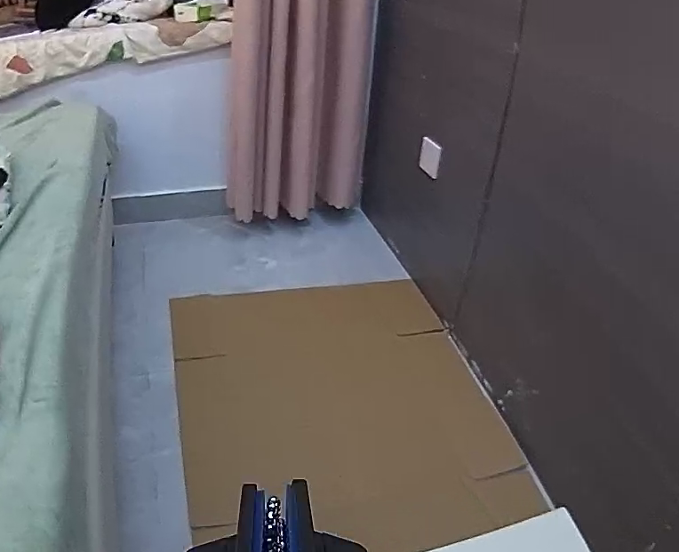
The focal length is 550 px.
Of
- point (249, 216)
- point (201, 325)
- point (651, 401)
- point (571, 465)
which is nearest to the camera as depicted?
point (651, 401)

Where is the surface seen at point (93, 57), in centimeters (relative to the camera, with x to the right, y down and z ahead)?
(-68.8, -66.9, 140.3)

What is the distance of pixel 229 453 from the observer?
1009 millimetres

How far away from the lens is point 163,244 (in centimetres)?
164.3

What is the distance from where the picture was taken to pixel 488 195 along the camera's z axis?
118.8 cm

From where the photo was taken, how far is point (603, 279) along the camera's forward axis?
0.864m

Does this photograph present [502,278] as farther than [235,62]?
No

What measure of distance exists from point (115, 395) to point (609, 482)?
1.011 meters

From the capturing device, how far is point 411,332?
54.85 inches

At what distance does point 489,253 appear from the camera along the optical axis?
120.6 centimetres

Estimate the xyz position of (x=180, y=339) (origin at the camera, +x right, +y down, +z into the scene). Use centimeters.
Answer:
(-38.1, 14.8, 127.2)

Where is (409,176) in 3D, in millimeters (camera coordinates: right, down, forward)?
(202, -288, 1552)

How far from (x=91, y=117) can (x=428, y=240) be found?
0.949 metres

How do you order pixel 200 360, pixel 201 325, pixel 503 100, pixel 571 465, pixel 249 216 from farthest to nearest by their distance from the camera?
pixel 249 216 > pixel 201 325 > pixel 200 360 > pixel 503 100 > pixel 571 465

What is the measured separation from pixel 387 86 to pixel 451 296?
688 mm

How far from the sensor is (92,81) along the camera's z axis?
4.731 feet

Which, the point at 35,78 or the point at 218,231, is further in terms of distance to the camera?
the point at 218,231

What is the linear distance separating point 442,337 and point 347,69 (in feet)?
2.694

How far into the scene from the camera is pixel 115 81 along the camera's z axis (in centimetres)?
147.1

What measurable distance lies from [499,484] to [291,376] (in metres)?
0.514

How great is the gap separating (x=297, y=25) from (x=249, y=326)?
0.840 meters

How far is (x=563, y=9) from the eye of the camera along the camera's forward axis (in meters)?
0.867

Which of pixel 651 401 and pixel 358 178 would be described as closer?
pixel 651 401
